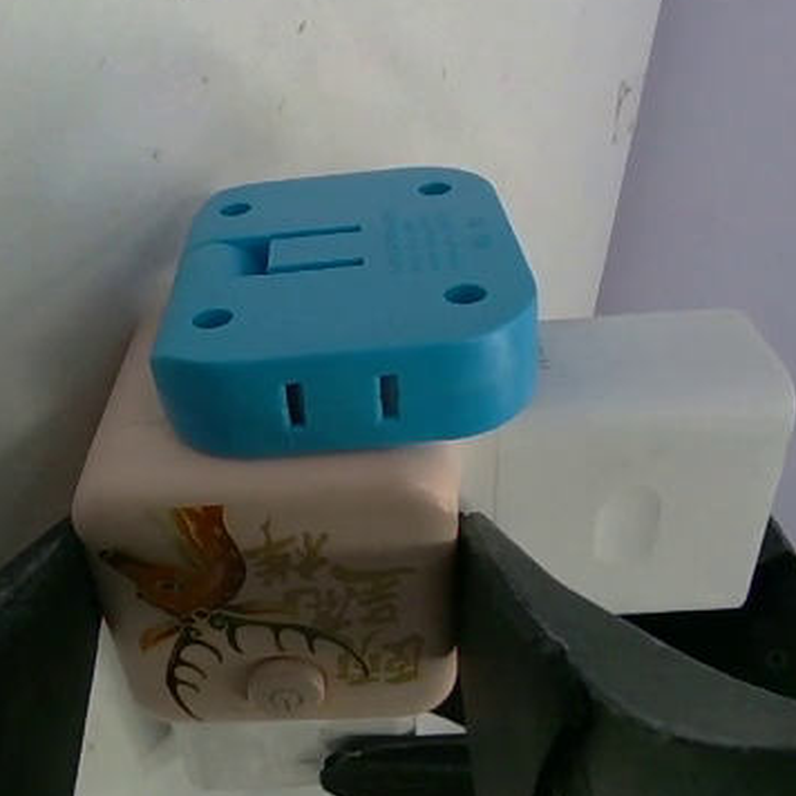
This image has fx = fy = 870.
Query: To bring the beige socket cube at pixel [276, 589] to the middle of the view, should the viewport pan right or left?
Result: Left.
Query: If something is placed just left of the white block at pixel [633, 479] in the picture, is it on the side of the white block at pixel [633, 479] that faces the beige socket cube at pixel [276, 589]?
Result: Yes.
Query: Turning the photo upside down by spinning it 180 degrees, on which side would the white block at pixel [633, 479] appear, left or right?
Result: Left.
